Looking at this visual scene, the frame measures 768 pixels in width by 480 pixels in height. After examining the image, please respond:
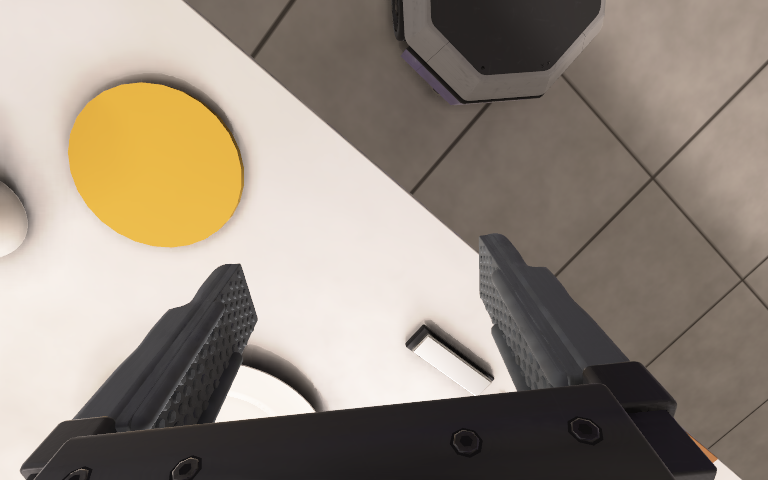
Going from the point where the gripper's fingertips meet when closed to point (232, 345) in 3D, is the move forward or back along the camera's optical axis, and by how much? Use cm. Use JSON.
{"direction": "back", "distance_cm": 2.0}

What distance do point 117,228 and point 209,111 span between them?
0.481 feet

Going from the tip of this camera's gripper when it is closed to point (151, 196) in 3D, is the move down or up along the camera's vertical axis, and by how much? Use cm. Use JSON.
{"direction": "up", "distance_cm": 5.7}

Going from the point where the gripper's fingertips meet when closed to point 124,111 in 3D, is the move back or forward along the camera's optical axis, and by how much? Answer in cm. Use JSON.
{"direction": "forward", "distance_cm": 17.7}

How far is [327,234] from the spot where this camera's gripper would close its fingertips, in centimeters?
24.4

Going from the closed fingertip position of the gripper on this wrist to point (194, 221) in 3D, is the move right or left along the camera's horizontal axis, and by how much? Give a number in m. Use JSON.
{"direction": "left", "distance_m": 0.177}

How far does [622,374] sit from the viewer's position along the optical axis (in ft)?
0.243

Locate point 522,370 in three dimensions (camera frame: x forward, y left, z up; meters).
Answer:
(0.109, -0.041, -0.038)

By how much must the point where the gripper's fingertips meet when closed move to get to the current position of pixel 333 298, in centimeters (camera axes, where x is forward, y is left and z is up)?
(26.0, 4.8, -4.9)

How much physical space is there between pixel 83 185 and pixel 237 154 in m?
0.144

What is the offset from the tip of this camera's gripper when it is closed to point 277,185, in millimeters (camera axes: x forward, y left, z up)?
(218, 98, 71)

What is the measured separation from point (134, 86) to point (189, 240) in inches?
5.67

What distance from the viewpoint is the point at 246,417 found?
0.441 m

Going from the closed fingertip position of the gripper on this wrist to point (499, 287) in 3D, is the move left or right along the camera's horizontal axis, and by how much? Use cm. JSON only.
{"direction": "right", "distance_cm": 4.4}

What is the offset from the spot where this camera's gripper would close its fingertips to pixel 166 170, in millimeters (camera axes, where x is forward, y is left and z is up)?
(194, 195, 81)

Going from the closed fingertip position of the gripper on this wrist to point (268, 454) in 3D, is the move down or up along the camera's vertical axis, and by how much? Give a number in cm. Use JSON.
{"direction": "down", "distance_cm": 1.7}

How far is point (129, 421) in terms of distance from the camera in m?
0.081

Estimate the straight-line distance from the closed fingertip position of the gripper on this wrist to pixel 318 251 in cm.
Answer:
25.0

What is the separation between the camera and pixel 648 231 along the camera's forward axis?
1.307 m

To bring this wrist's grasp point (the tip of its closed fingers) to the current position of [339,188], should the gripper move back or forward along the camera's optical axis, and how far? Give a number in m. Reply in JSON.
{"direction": "forward", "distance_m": 0.225}
